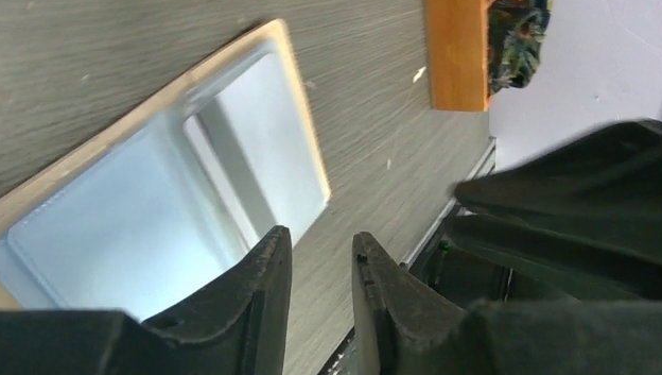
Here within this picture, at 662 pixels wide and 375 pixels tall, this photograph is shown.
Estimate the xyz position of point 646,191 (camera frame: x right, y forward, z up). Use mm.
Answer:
(112, 162, -1)

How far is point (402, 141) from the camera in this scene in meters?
0.369

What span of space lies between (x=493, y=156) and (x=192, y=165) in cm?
61.2

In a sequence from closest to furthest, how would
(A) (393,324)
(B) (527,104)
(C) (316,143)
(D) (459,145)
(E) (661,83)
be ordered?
1. (A) (393,324)
2. (C) (316,143)
3. (D) (459,145)
4. (E) (661,83)
5. (B) (527,104)

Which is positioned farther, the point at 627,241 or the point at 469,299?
the point at 469,299

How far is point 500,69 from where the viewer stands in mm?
389

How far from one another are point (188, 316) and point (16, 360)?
4.3 cm

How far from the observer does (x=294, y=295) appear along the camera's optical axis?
256 millimetres

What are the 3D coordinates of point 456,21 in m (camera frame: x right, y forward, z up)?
(0.102, 0.372, 0.135)

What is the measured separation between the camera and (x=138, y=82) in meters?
0.154

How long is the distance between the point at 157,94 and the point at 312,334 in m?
0.177

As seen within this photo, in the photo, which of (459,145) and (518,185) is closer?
(518,185)

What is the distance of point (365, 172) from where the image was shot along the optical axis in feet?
1.036

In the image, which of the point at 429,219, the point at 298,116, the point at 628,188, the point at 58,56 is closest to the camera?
the point at 58,56

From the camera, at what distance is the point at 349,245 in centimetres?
31.0

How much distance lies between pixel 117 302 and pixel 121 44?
8.5 centimetres

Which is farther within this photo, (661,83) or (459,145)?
(661,83)

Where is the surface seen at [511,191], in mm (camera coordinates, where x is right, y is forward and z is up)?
(66, 168, -2)

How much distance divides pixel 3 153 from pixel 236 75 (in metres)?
0.088

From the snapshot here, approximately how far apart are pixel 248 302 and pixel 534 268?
12.1cm

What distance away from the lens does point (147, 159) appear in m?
0.154

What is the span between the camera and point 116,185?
0.479 ft

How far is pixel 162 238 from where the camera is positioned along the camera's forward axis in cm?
16.5
